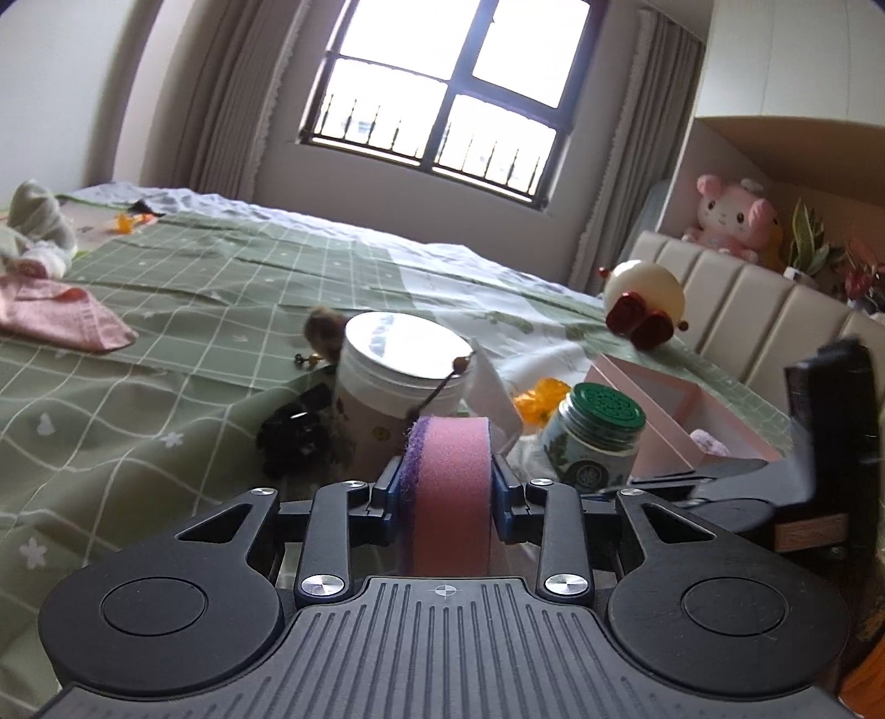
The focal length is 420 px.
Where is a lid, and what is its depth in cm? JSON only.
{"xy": [410, 345], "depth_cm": 22.2}
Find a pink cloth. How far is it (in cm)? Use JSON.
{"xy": [99, 333], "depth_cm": 25.8}
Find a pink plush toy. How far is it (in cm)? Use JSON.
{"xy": [735, 218], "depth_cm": 115.4}
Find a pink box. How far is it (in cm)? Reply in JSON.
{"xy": [668, 420], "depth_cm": 32.4}
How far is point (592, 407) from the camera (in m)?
0.285
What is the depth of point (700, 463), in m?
0.280
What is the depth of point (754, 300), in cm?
83.4
